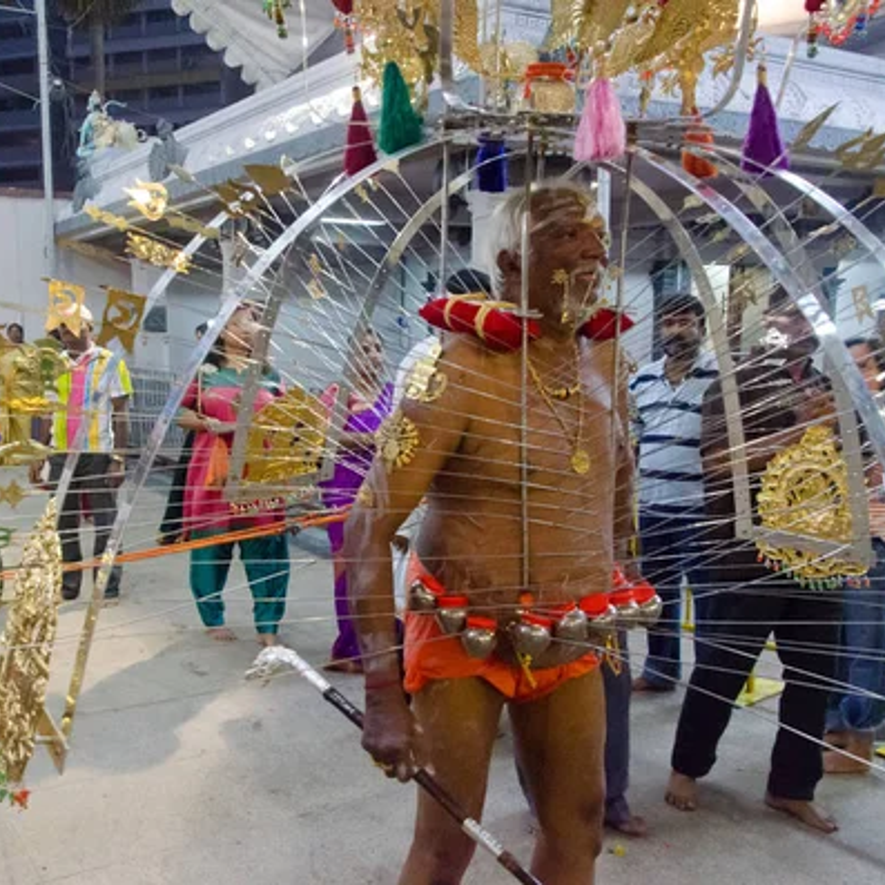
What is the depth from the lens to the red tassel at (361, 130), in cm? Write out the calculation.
Edges: (358, 86), (350, 176)
True span across the line of sight ≈ 18.7 cm
Apparent span = √((358 − 350)² + (176 − 86)²) = 90 px
Focal length ≈ 900 px
Depth = focal length × true span ÷ apparent span = 900 × 18.7 ÷ 90 = 187.0 cm
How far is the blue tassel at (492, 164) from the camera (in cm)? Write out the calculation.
Edges: (490, 134), (492, 193)
True span across the line of sight ≈ 14.1 cm
Apparent span = √((492 − 490)² + (193 − 134)²) = 59 px
Depth = focal length × true span ÷ apparent span = 900 × 14.1 ÷ 59 = 215.1 cm
